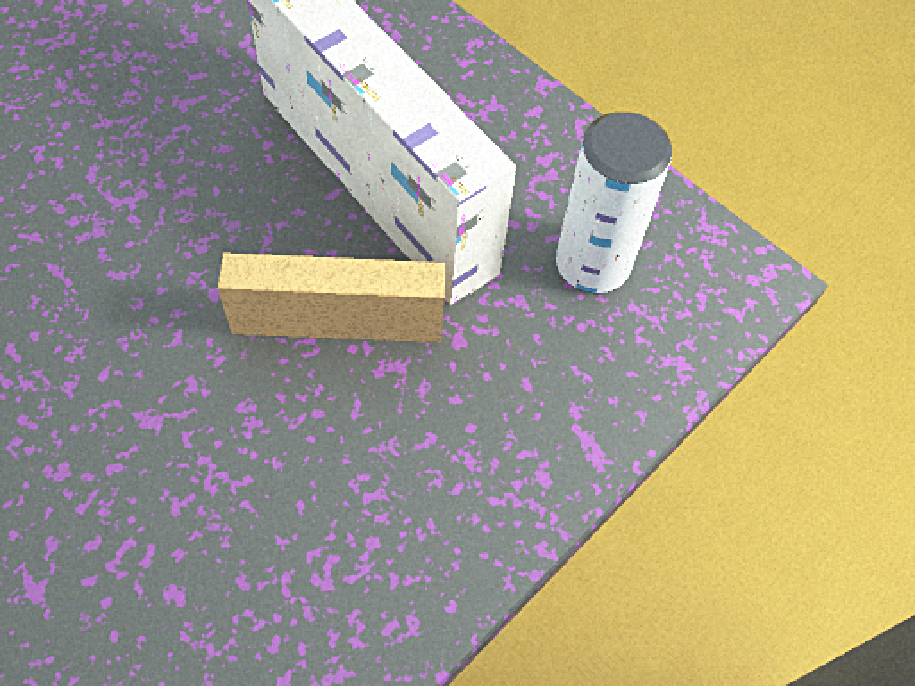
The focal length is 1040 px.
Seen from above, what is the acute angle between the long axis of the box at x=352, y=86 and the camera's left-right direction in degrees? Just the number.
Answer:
52
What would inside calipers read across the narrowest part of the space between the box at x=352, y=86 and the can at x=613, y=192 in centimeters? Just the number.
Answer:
4
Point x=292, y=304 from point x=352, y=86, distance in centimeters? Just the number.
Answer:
14
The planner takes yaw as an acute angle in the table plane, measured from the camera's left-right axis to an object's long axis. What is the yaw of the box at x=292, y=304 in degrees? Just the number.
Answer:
1
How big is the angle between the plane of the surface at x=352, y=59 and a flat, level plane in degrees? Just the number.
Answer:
0
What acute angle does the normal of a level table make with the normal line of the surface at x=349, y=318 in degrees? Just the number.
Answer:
90
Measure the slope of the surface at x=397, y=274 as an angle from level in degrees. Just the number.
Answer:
0
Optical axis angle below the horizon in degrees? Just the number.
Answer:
62
